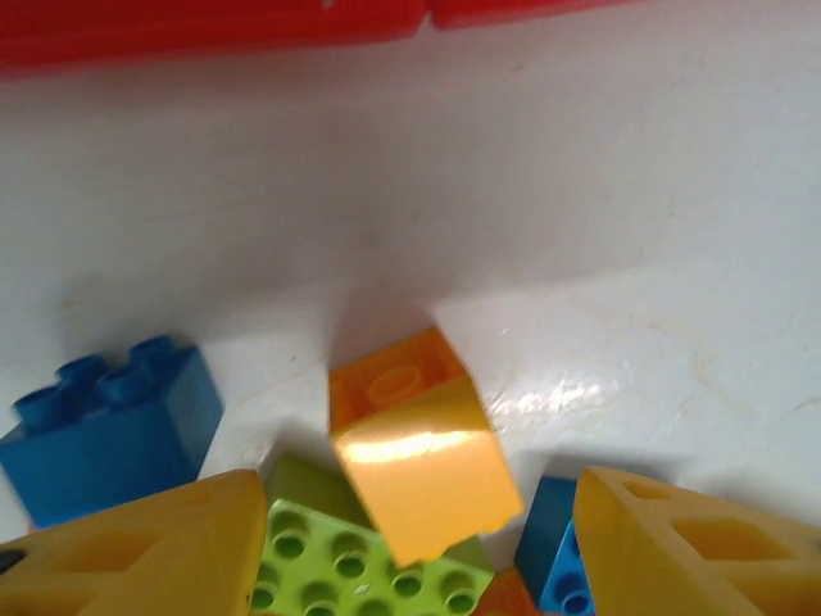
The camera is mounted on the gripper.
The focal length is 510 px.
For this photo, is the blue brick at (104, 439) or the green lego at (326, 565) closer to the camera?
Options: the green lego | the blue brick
the blue brick
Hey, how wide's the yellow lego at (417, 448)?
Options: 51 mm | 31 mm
31 mm
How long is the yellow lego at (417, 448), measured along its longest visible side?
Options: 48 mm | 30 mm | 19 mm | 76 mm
48 mm
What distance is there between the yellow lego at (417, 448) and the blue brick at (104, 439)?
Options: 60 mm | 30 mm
60 mm
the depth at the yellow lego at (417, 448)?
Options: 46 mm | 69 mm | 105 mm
105 mm
